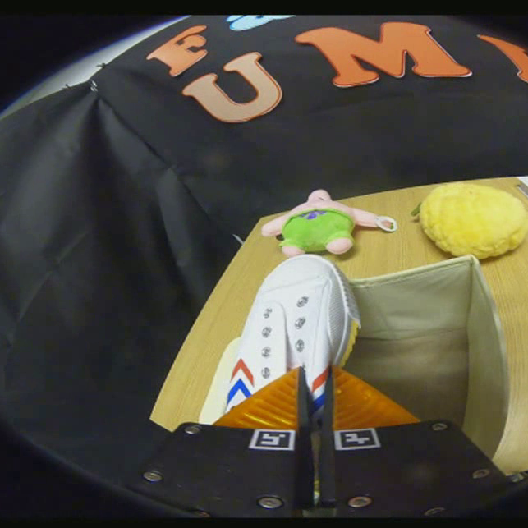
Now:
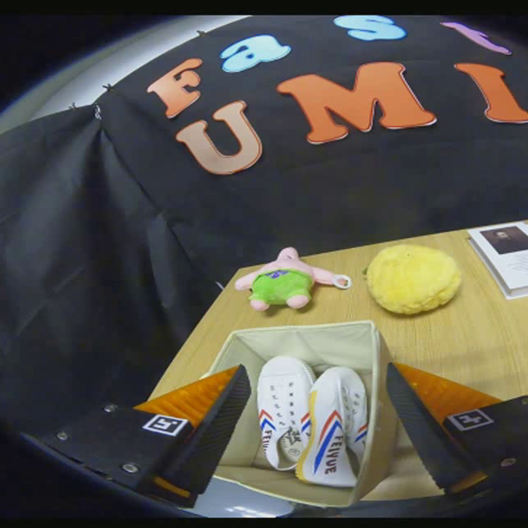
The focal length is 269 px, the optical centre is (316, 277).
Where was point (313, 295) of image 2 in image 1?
[355, 239]
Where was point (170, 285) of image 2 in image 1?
[184, 245]
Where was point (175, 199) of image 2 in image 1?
[185, 151]
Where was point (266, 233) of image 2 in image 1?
[288, 180]
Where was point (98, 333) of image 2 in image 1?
[109, 304]
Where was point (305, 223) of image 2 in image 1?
[331, 169]
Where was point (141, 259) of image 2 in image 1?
[151, 219]
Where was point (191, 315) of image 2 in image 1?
[210, 273]
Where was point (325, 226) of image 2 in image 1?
[356, 170]
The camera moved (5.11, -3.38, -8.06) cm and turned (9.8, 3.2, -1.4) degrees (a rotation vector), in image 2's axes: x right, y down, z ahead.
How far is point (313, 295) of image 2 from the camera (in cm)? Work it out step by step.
In image 1: (355, 239)
Lens distortion: too large to triangulate
Depth ~ 60.7 cm
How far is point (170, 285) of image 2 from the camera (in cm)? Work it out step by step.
In image 1: (184, 245)
Lens distortion: too large to triangulate
Depth ~ 99.1 cm
